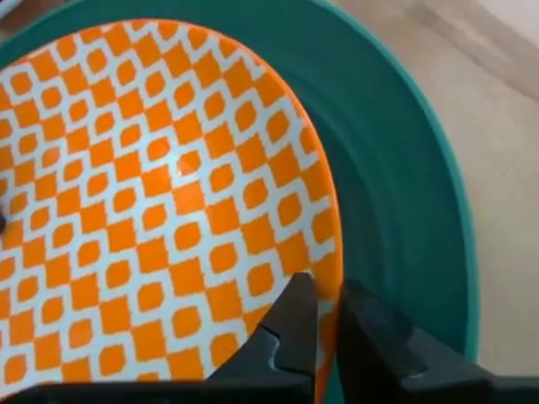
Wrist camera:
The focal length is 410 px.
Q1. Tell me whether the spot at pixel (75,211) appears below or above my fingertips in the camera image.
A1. above

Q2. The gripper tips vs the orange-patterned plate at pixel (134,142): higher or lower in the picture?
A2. lower

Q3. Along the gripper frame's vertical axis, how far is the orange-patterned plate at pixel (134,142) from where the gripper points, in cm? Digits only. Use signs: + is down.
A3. -2.8

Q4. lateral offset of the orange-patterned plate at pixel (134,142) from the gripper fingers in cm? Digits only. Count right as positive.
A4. -7.7

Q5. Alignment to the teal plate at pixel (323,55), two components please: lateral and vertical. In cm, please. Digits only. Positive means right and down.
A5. (-0.2, -6.0)

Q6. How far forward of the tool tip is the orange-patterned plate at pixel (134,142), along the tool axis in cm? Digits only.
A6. 6.9

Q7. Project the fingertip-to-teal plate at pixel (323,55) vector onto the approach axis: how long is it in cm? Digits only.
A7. 6.7

